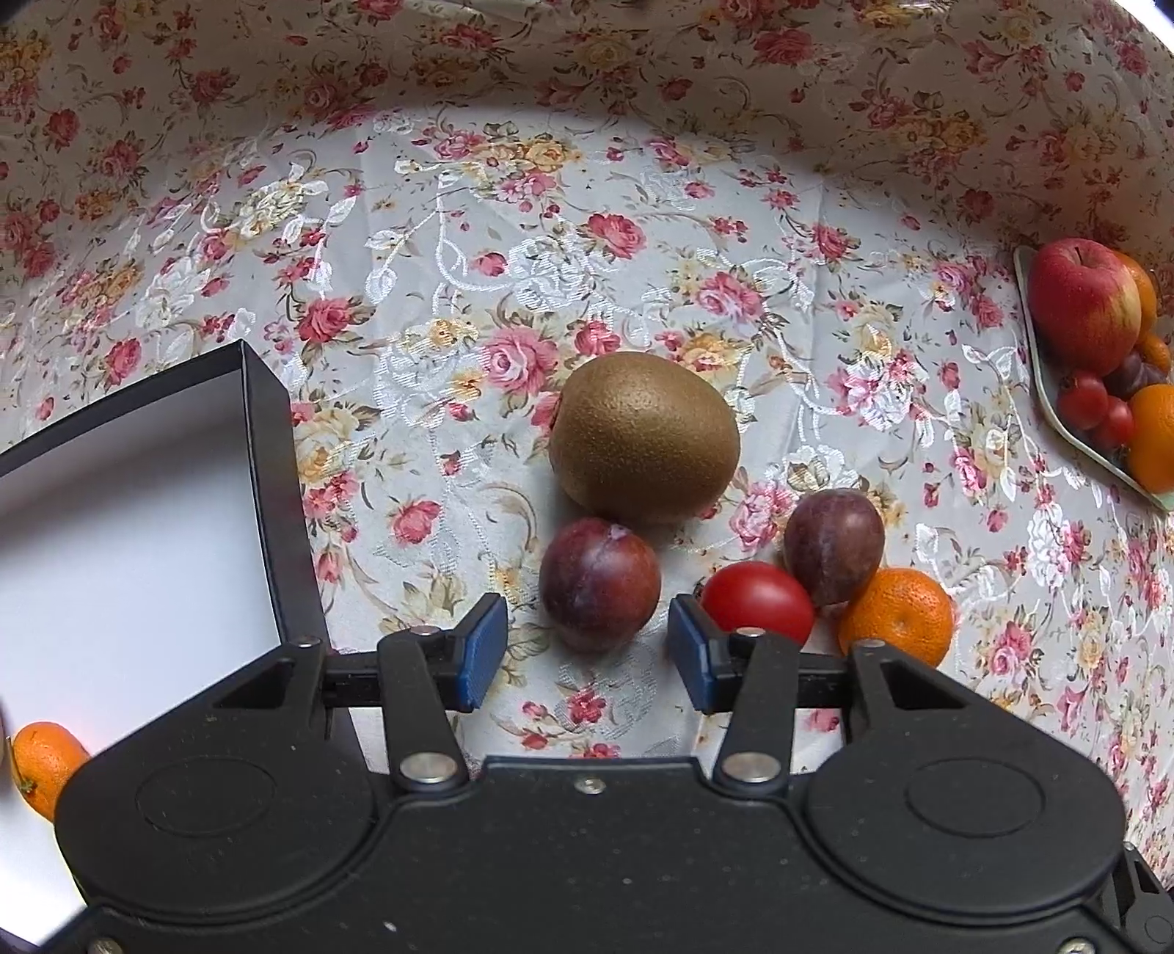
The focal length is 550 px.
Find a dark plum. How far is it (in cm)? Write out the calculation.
Pixel: (600, 584)
Endpoints: (578, 646), (618, 525)
Size in the image = √((618 − 578)² + (646 − 525)²) = 127 px
Physical size ≈ 3.5 cm
Distance = focal length × physical size / size in the image = 550 × 3.5 / 127 = 15.2 cm
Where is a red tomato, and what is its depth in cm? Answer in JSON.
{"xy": [758, 602], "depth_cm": 14.1}
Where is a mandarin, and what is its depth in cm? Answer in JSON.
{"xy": [897, 615], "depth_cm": 14.6}
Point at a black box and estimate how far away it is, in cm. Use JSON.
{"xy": [272, 478], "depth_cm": 13.4}
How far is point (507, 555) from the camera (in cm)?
16.7
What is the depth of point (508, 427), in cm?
17.8
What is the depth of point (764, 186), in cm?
23.1
